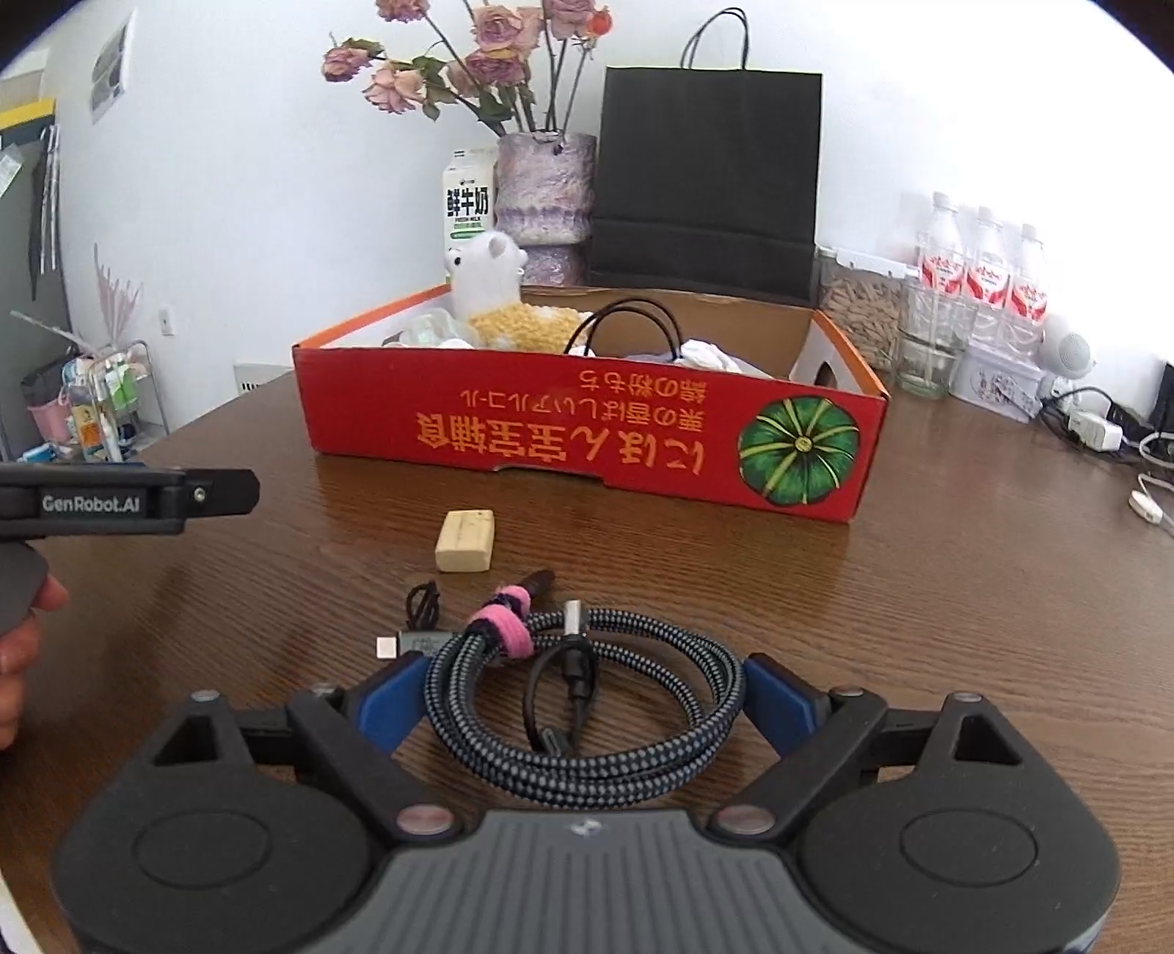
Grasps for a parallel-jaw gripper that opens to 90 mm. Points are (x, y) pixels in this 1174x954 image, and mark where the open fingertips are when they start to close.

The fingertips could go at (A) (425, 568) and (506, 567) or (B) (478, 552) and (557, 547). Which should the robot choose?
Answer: A

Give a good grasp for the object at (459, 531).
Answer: [[422, 548], [517, 547]]

